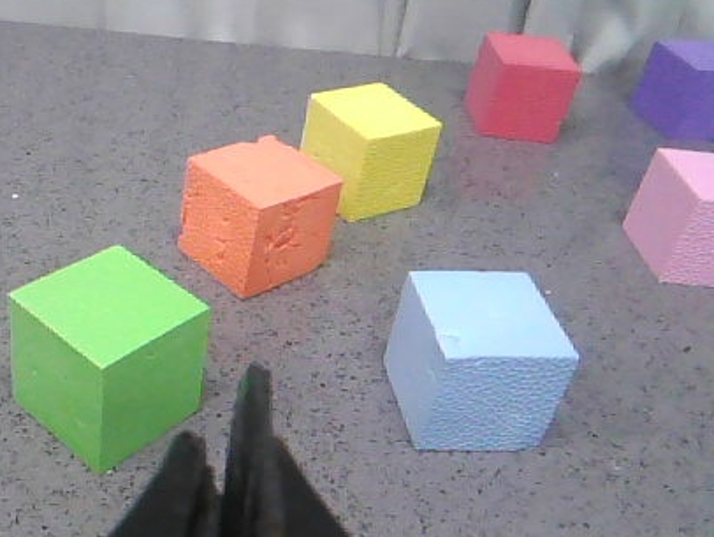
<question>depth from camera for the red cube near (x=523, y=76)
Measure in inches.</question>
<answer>24.9 inches</answer>
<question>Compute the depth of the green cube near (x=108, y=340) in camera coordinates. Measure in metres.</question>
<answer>0.338 metres</answer>
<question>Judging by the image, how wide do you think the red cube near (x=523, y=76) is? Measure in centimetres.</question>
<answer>7.6 centimetres</answer>
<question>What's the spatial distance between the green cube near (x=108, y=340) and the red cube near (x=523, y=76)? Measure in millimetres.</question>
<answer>432 millimetres</answer>
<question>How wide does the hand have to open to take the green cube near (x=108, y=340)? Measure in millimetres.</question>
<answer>90 millimetres</answer>
